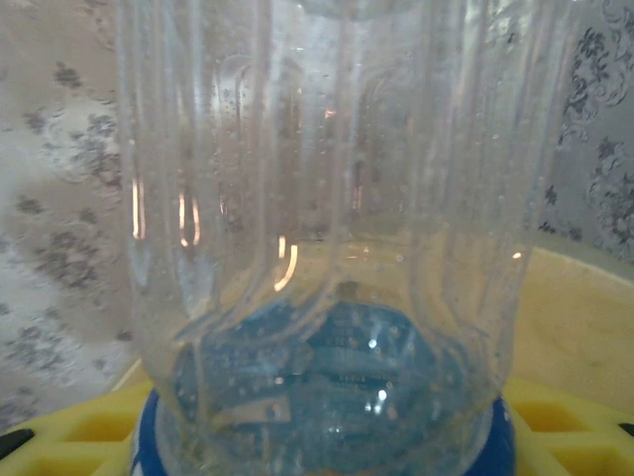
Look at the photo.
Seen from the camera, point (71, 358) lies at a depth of 0.313 meters.
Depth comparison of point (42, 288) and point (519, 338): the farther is point (42, 288).
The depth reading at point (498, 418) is 0.065 meters.
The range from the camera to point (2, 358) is 0.292 meters.
